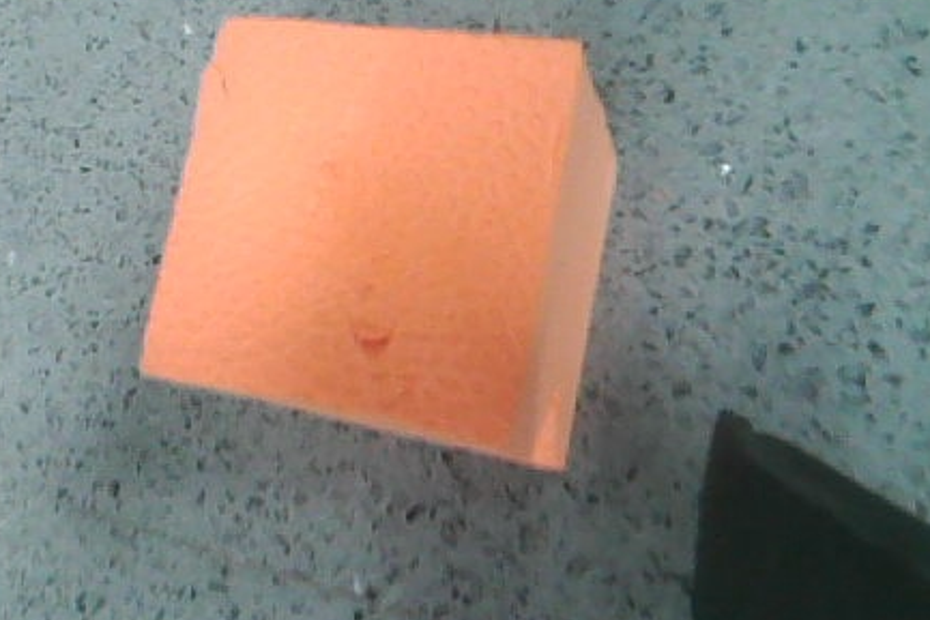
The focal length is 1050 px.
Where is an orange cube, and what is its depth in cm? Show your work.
Pixel: (385, 252)
Opposite edges: (351, 422), (429, 30)
Apparent span = √((429 - 351)² + (422 - 30)²) = 400 px
Real span ≈ 5.9 cm
Depth = focal length × real span / apparent span = 1050 × 5.9 / 400 = 15.5 cm
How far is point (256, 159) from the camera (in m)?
0.16
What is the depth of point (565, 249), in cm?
16.0
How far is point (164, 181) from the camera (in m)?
0.24
